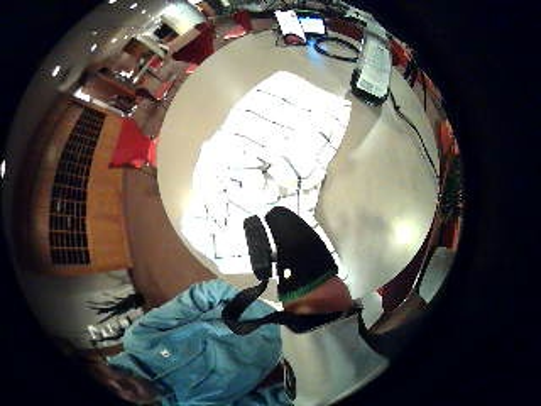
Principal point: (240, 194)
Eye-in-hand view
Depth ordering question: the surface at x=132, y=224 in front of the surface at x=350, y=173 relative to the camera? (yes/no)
No
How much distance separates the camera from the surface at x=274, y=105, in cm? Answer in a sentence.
The surface at x=274, y=105 is at a depth of 22.9 centimeters.
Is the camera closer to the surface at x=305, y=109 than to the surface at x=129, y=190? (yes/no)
Yes
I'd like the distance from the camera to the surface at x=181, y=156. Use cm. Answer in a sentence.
The camera is separated from the surface at x=181, y=156 by 35.7 centimeters.
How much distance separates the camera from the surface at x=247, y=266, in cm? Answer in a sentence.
The z-distance from the camera to the surface at x=247, y=266 is 21.8 centimeters.
